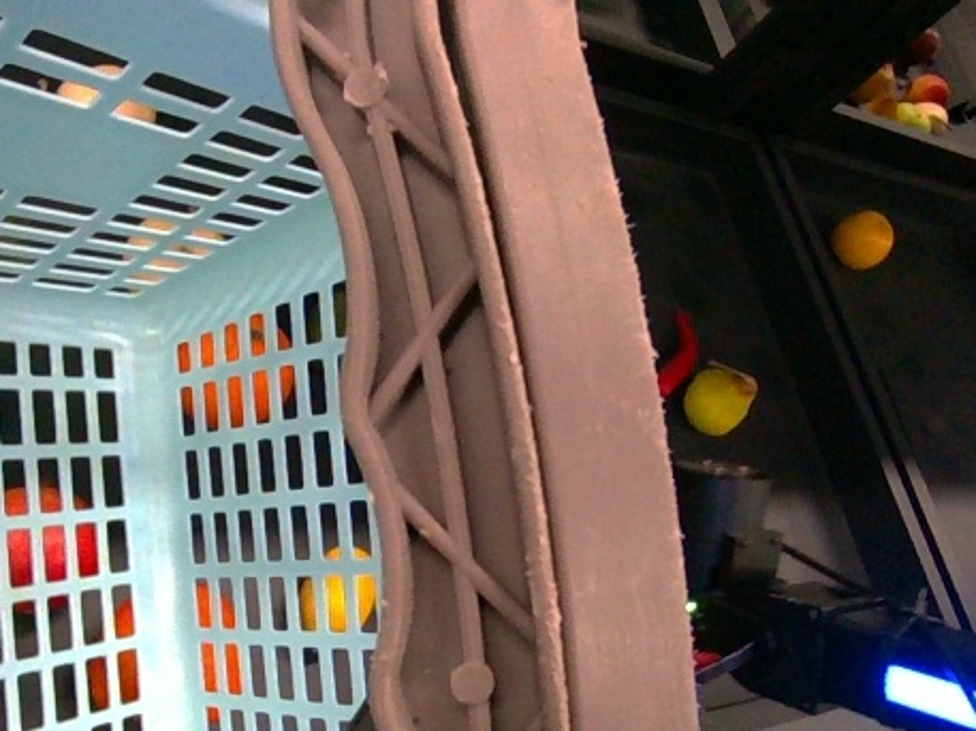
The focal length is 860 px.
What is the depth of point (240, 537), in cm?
35.0
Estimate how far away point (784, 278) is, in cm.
111.2
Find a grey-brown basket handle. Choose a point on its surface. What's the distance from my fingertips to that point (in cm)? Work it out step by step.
Where the fingertips would meet: pixel (513, 641), depth ≈ 10.2 cm
Grey-brown basket handle: pixel (505, 432), depth ≈ 7.1 cm
Forward = object depth − fingertip depth = 7.1 − 10.2 = -3.1 cm
Right of the fingertips ≈ -0.3 cm
Down from the fingertips ≈ -2.4 cm
Distance = √(forward² + right² + down²) = √((-3.1)² + (-0.3)² + (-2.4)²) = 3.9 cm
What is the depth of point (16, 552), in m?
0.322
